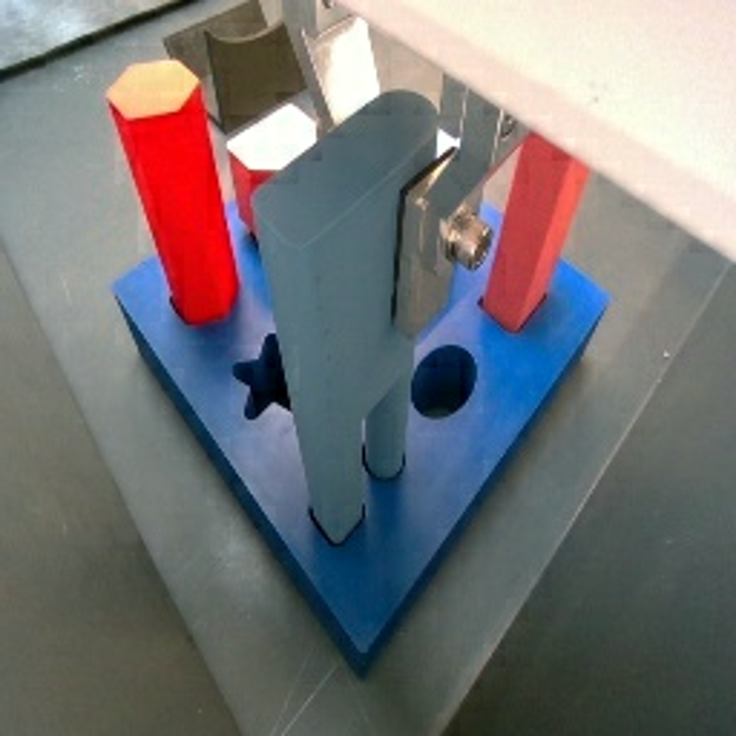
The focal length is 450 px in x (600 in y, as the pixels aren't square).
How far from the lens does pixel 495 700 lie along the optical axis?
20.2 cm

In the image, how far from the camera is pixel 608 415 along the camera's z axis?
0.307 metres

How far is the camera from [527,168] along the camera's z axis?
0.728 ft

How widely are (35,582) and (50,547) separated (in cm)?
1.8

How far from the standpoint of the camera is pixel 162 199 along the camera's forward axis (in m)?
0.218

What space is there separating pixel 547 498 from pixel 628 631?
117 mm

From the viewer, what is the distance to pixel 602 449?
29.5cm

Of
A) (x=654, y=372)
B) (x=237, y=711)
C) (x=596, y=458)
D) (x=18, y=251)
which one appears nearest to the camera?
(x=237, y=711)

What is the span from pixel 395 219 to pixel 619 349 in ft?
0.916

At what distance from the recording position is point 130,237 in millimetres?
381

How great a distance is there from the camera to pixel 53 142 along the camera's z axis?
17.45 inches

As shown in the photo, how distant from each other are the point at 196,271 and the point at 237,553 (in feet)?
0.404

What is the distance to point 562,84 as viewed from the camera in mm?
62

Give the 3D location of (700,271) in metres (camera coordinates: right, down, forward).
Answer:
(0.285, -0.062, 0.373)

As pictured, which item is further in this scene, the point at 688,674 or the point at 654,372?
the point at 654,372

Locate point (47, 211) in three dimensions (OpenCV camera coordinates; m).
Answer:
(-0.277, -0.106, 0.395)

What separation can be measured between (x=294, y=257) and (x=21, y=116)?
519 millimetres

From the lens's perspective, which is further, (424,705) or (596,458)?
(596,458)

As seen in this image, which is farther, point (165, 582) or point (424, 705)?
point (165, 582)

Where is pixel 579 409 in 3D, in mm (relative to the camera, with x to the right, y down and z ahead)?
(151, 20, 309)

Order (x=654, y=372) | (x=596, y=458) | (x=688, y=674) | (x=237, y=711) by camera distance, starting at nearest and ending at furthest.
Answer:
(x=688, y=674), (x=237, y=711), (x=596, y=458), (x=654, y=372)

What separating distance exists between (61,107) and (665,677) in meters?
0.597

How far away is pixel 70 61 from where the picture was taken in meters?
0.515
